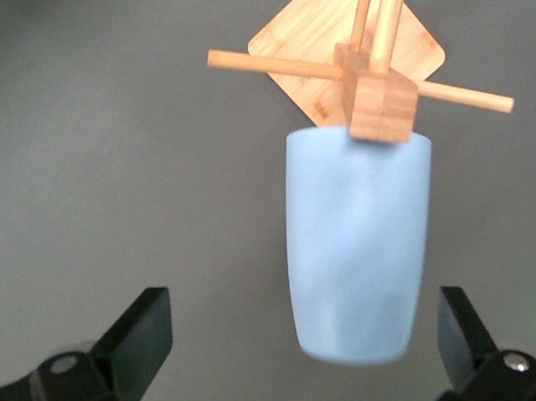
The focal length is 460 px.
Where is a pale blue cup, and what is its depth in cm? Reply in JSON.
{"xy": [358, 196], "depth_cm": 20.7}
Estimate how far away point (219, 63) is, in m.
0.268
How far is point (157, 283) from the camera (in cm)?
58.3
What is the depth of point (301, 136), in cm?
22.3
